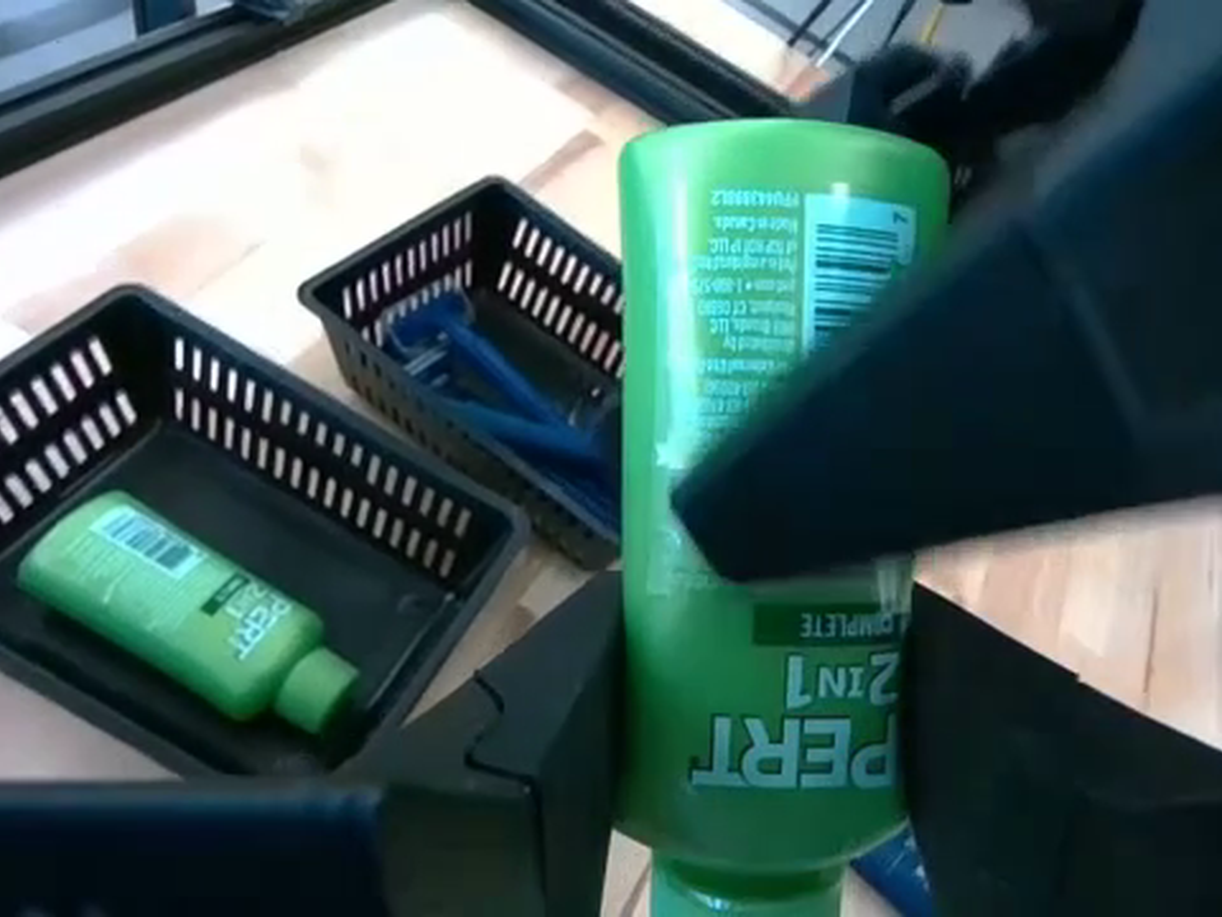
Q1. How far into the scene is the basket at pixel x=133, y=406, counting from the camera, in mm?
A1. 282 mm

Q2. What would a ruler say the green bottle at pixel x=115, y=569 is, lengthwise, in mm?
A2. 99 mm

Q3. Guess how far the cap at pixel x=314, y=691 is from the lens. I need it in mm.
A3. 245 mm

